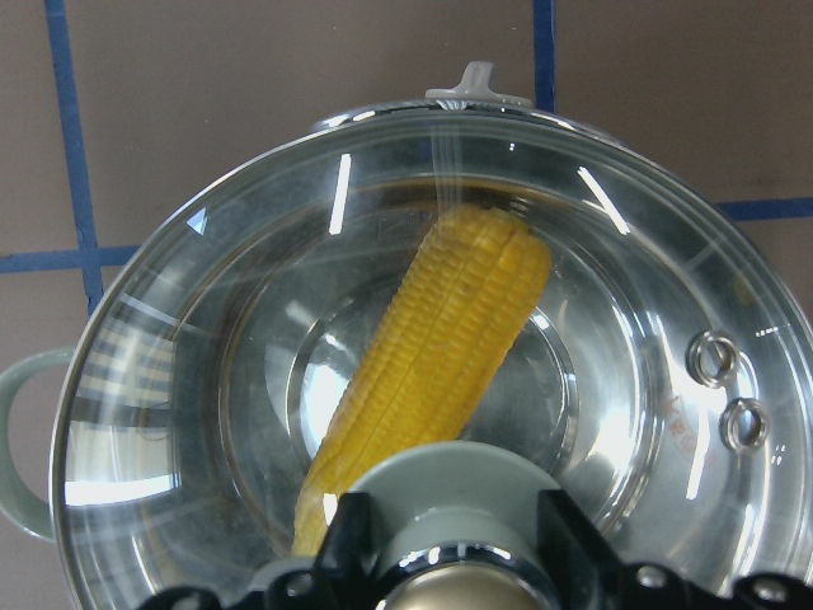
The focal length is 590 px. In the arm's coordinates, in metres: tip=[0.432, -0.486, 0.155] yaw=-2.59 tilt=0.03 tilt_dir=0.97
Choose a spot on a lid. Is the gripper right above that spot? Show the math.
Lid: pixel (651, 381)
Going straight down, the gripper lands at: (454, 521)
Error right in the image ≈ 0.086 m
Error up in the image ≈ 0.016 m
Image right, in the arm's axes = (cos(yaw), sin(yaw)) = (cos(-2.59), sin(-2.59)) = (-0.852, -0.524)
Image up, in the arm's axes = (-sin(yaw), cos(yaw)) = (0.524, -0.852)
Move = error right · image right + error up · image up = 0.086 · (-0.852, -0.524) + 0.016 · (0.524, -0.852) = (-0.065, -0.059) m
Goal = tip + move = (0.432, -0.486) + (-0.065, -0.059) = (0.367, -0.545) m
Length of the move = √((-0.065)² + (-0.059)²) = 0.088 m
Lined up (within 0.02 m)? 0.088 ≥ 0.02, so no
